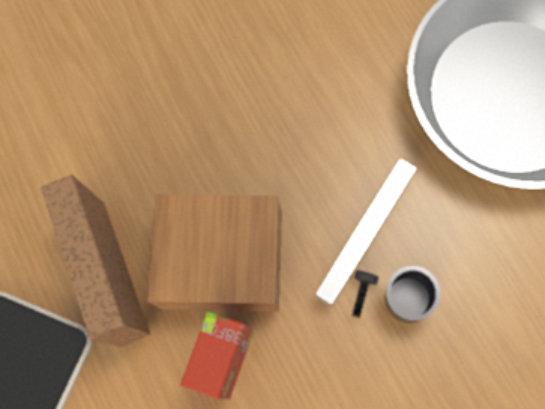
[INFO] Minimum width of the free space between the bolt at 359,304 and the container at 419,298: 0.6 cm
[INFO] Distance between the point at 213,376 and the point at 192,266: 6.2 cm
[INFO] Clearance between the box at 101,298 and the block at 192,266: 1.1 cm
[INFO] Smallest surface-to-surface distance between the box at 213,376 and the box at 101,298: 3.6 cm
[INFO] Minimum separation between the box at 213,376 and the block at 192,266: 0.6 cm
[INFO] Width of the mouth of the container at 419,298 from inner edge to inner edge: 2.6 cm
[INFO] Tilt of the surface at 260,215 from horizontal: 0 deg
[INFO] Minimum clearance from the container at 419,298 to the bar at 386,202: 2.1 cm
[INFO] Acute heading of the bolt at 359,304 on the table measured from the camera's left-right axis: 73 deg
